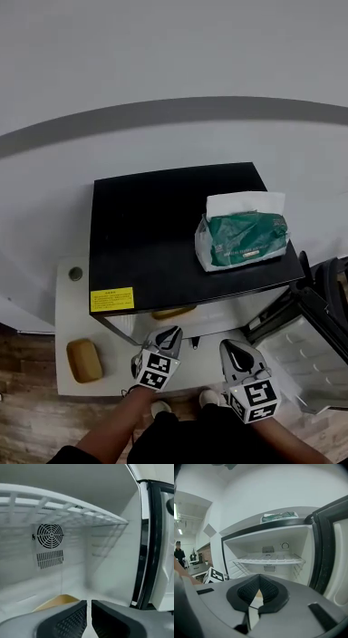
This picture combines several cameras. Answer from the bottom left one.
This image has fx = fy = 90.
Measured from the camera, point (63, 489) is 0.242 m away.
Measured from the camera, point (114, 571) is 0.315 m away.
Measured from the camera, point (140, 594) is 0.268 m away.
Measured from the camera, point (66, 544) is 0.307 m away.
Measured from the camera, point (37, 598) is 0.238 m away.
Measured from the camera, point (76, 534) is 0.335 m away.
